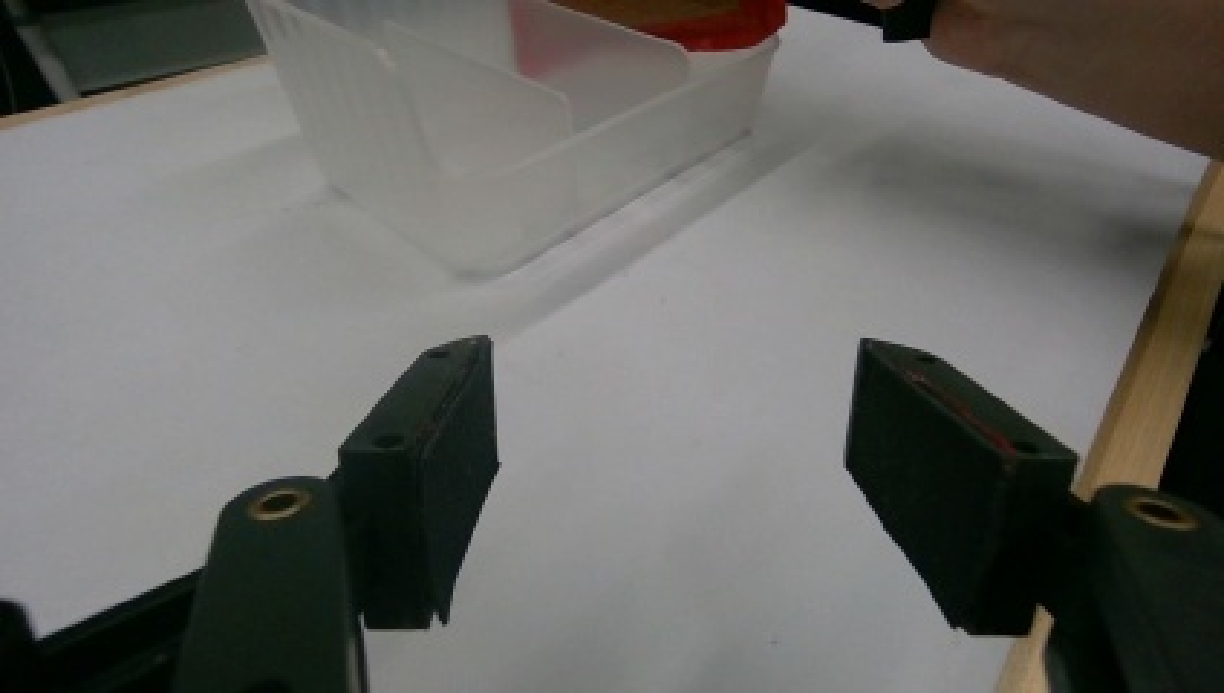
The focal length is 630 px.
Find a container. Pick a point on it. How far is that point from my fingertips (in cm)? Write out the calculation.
Where the fingertips would meet: at (669, 382), depth ≈ 11.2 cm
Container: at (497, 114), depth ≈ 26.9 cm
Forward = object depth − fingertip depth = 26.9 − 11.2 = 15.7 cm
Right of the fingertips ≈ -5.9 cm
Down from the fingertips ≈ -10.6 cm
Straight-line distance = √(forward² + right² + down²) = √(15.7² + (-5.9)² + (-10.6)²) = 19.8 cm
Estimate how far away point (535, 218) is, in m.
0.254
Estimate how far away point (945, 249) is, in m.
0.289
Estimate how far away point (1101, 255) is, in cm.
29.3
